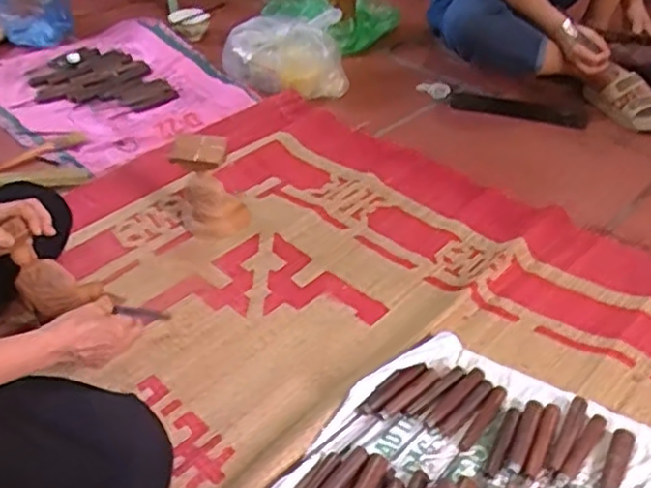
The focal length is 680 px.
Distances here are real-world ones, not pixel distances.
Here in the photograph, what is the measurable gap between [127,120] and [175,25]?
43.8 centimetres

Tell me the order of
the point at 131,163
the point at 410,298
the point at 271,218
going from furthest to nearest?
the point at 131,163, the point at 271,218, the point at 410,298

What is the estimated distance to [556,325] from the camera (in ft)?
3.33

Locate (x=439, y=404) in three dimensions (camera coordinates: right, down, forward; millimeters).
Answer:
(150, 210, 890)

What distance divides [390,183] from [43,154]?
688 mm

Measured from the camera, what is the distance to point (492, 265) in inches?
43.04

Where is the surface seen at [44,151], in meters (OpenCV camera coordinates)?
(-0.556, -0.183, 1.365)

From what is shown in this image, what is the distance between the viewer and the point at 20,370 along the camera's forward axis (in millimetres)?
777

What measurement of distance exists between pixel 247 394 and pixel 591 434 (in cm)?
44.8

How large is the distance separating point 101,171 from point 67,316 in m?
0.57

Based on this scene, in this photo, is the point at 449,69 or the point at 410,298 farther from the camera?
the point at 449,69

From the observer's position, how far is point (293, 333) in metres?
1.02

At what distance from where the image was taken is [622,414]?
875mm

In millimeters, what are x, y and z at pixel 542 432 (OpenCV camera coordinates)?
(271, 235, 847)

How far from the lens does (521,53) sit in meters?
1.42

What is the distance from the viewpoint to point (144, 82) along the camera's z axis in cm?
159.3

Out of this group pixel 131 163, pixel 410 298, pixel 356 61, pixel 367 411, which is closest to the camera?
pixel 367 411

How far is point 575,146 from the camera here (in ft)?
4.67

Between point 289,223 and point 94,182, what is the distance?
0.39 meters

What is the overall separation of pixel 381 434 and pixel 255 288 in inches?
13.34

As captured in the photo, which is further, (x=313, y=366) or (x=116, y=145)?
(x=116, y=145)

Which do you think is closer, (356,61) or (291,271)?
(291,271)

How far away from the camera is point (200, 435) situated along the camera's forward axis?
2.874 feet
